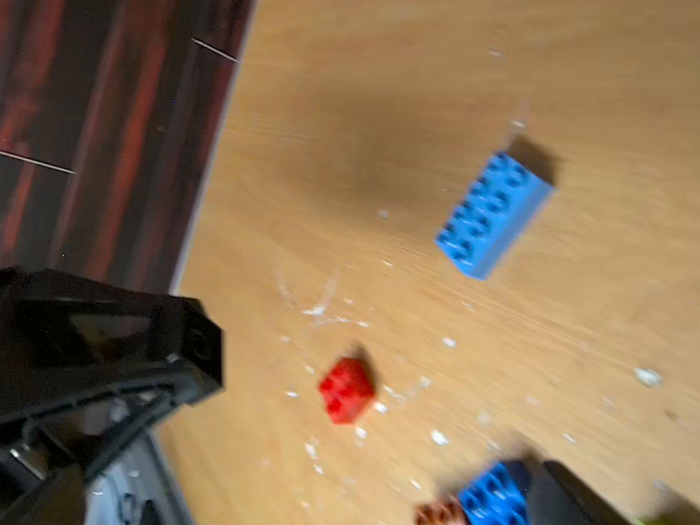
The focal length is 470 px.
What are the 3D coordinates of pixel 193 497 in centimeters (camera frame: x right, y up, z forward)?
(-17.1, -23.5, 50.8)

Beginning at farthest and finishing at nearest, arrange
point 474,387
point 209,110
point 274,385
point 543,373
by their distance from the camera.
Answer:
1. point 209,110
2. point 274,385
3. point 474,387
4. point 543,373

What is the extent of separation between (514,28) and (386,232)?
149 mm

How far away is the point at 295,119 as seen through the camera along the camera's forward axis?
47.4cm

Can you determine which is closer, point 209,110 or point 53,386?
point 53,386

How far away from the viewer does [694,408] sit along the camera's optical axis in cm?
21.3

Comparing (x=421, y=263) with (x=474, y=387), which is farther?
(x=421, y=263)

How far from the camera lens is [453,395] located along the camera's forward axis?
0.294 m

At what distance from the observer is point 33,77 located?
550 millimetres

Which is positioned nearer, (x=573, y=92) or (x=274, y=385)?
(x=573, y=92)

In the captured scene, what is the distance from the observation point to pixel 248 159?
1.770 ft

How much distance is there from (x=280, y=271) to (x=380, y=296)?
0.136m

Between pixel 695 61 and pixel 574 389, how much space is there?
0.497ft

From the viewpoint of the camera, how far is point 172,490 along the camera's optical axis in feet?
1.791

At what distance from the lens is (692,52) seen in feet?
0.751

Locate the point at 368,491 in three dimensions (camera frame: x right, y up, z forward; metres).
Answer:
(0.010, -0.142, 0.331)

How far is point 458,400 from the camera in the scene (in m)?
0.291

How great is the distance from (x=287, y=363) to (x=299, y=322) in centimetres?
3.5

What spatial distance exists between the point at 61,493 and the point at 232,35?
2.315 feet

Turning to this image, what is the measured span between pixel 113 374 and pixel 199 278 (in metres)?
0.425

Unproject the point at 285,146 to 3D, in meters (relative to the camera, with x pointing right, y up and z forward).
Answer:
(-0.069, 0.114, 0.480)

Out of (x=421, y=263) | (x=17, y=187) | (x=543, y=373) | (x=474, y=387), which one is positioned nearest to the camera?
(x=543, y=373)

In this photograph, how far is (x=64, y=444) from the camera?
0.608ft
